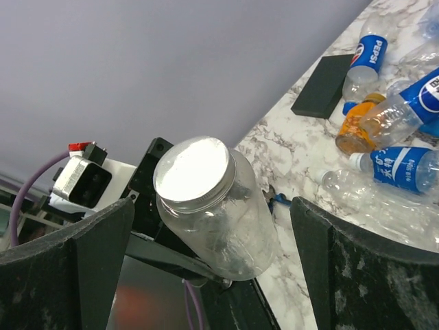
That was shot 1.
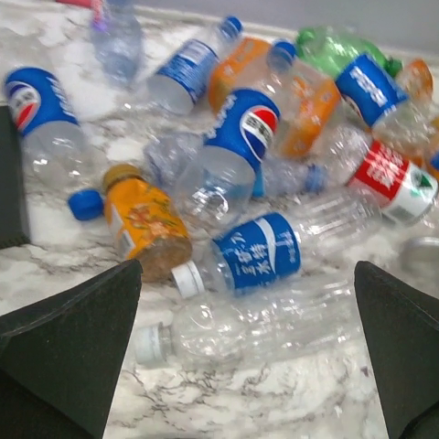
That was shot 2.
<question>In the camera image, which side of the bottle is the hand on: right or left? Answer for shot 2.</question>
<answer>right</answer>
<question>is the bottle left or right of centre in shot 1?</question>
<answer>right</answer>
